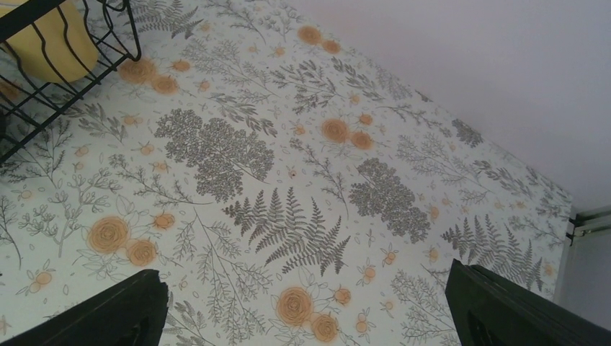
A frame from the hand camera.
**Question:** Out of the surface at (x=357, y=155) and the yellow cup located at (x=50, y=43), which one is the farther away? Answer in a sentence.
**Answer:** For the surface at (x=357, y=155) versus the yellow cup located at (x=50, y=43), the deeper object is the surface at (x=357, y=155).

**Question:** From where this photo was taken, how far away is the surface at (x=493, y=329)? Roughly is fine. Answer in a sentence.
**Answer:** The surface at (x=493, y=329) sits 8 centimetres from the camera.

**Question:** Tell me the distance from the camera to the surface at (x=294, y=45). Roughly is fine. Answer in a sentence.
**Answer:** Relative to the camera, the surface at (x=294, y=45) sits at a depth of 49 centimetres.

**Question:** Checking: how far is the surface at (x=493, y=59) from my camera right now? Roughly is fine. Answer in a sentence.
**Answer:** The camera is separated from the surface at (x=493, y=59) by 41 centimetres.

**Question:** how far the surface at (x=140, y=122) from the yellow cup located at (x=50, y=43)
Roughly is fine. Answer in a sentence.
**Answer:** As the crow flies, the surface at (x=140, y=122) to the yellow cup located at (x=50, y=43) is 11 centimetres.

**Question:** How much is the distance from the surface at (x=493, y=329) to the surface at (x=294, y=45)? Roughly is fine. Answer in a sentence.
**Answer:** A straight line from the surface at (x=493, y=329) to the surface at (x=294, y=45) would be 49 centimetres long.

